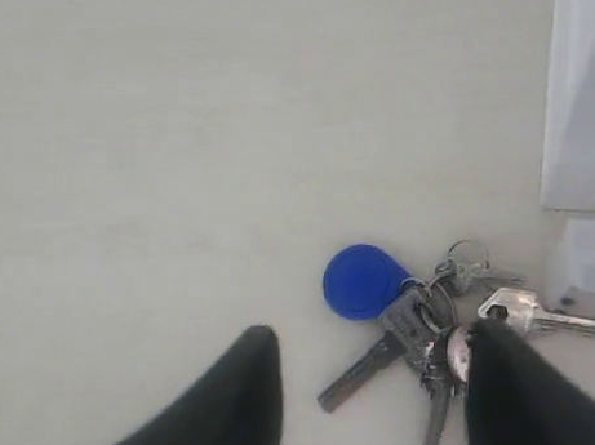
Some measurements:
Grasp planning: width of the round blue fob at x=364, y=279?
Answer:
Looks like 3.1 centimetres.
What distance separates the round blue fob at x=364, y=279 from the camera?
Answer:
25.5 centimetres or so.
